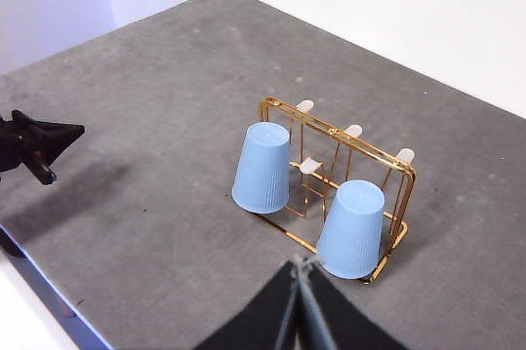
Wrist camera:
What does the pale blue ribbed cup @ x=260, y=191 measure across, in centimeters? about 6.5 cm
Camera-to-pale blue ribbed cup @ x=260, y=191 range, in centimeters? about 55.9 cm
Before I go further, how long is the pale blue ribbed cup @ x=260, y=191, in centimeters? about 12.1 cm
